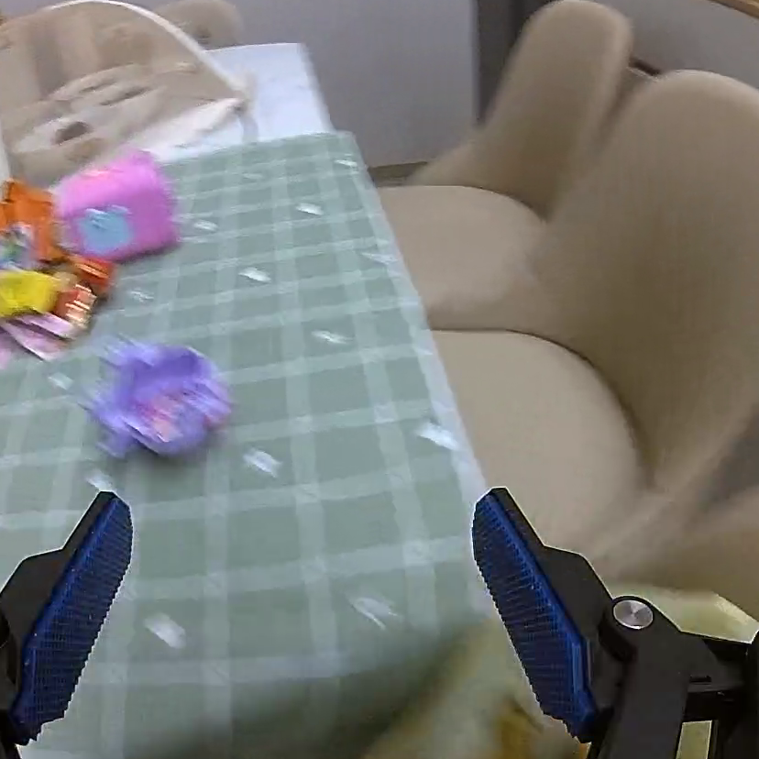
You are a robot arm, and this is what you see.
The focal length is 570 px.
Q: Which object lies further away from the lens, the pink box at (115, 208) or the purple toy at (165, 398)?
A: The pink box
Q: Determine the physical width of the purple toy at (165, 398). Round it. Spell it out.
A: Eight centimetres
